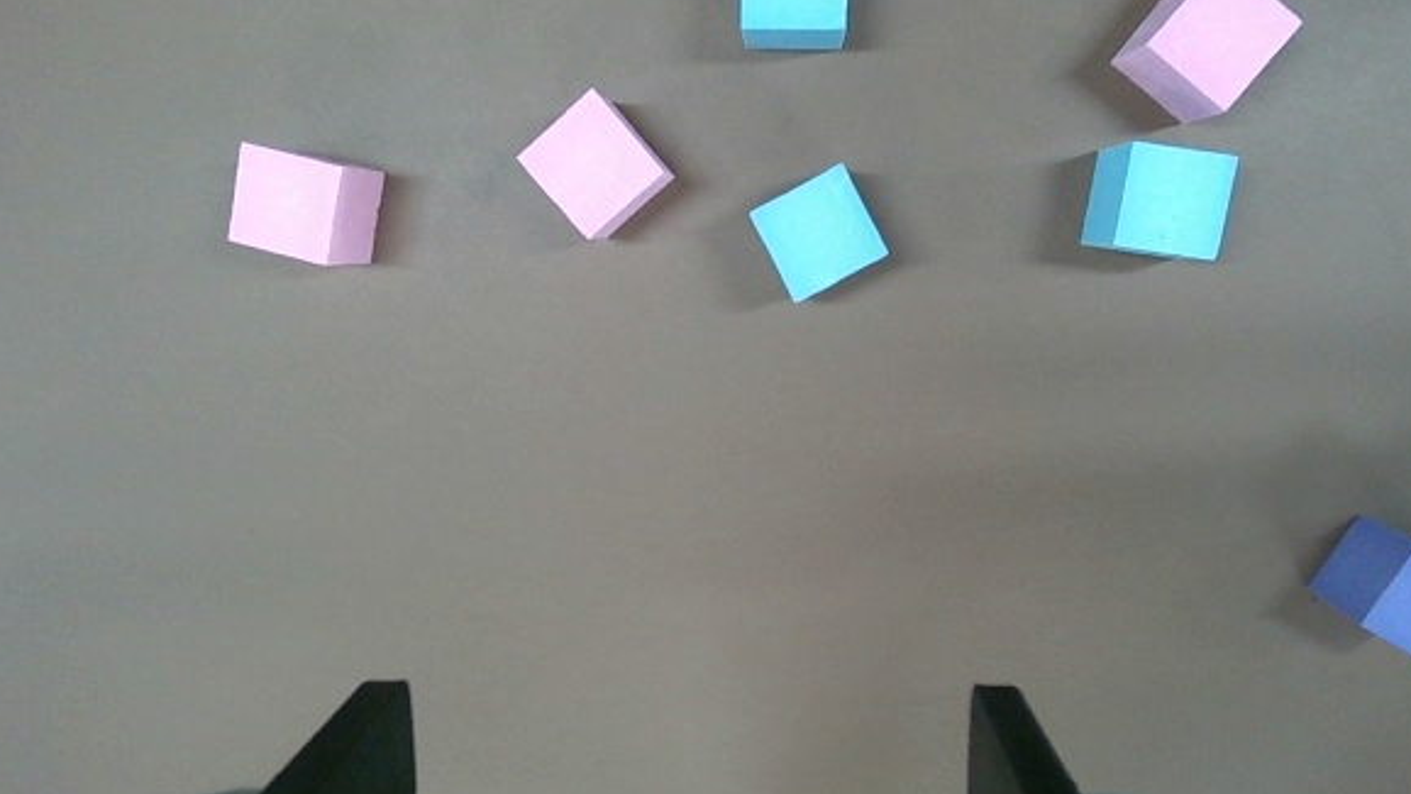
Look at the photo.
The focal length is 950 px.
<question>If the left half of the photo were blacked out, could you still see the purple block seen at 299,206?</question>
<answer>No</answer>
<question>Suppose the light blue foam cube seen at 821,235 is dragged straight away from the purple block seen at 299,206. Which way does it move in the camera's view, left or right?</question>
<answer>Right</answer>
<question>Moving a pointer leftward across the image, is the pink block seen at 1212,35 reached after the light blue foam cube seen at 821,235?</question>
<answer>No</answer>
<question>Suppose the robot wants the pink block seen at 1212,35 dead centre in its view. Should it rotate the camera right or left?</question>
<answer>Right</answer>
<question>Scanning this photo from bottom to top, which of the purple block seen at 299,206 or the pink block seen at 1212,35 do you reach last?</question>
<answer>The pink block</answer>
